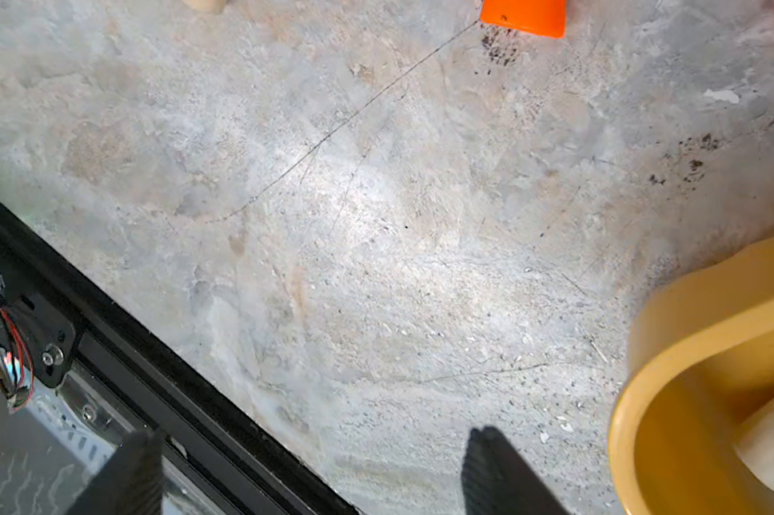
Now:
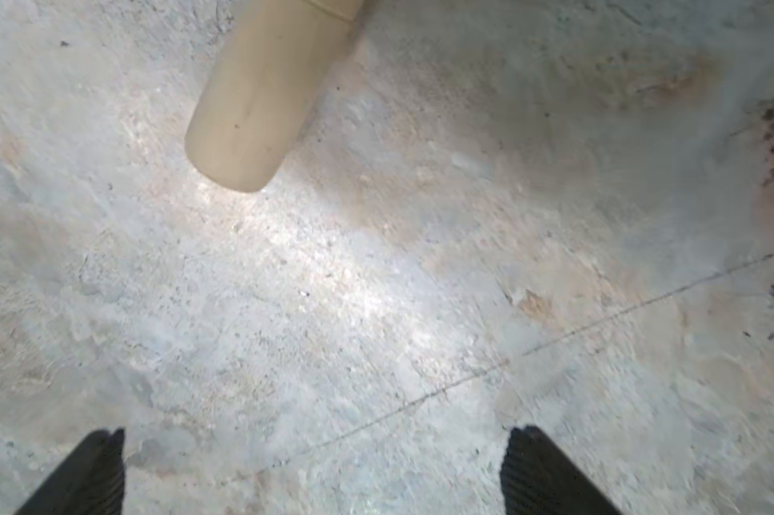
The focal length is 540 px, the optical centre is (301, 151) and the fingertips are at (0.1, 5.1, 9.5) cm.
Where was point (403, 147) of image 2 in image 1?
out of view
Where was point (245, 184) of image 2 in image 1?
[208, 9]
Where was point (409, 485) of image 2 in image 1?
[321, 203]
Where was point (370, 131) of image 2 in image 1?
out of view
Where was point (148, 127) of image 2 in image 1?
[172, 2]
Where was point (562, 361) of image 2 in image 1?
[385, 106]
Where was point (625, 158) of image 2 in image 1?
out of view
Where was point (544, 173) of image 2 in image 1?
out of view
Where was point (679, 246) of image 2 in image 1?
[429, 24]
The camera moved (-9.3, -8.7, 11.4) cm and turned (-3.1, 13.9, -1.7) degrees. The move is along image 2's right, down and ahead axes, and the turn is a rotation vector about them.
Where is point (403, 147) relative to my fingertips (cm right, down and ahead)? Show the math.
In image 1: out of view, so can't triangulate
Depth ~ 13.7 cm
Right of the camera = (x - centre x) * depth / focal length = (403 - 301) * 13.7 / 540 = 2.6 cm
Down from the camera = (y - centre y) * depth / focal length = (147 - 151) * 13.7 / 540 = -0.1 cm
From the fingertips = (right, down, depth) - fingertips = (2.6, -0.1, 13.7) - (0.1, 5.1, 9.5) = (2.5, -5.2, 4.2) cm
Is that point where the fingertips would close? no
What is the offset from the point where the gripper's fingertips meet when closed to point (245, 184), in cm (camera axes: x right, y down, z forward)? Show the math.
In image 1: (208, 9)
Lens distortion: small, but non-square pixels can throw off triangulation
Depth ~ 12.4 cm
Right of the camera = (x - centre x) * depth / focal length = (245 - 301) * 12.4 / 540 = -1.3 cm
Down from the camera = (y - centre y) * depth / focal length = (184 - 151) * 12.4 / 540 = 0.8 cm
From the fingertips = (right, down, depth) - fingertips = (-1.3, 0.8, 12.4) - (0.1, 5.1, 9.5) = (-1.4, -4.3, 2.9) cm
Is that point where the fingertips would close? no
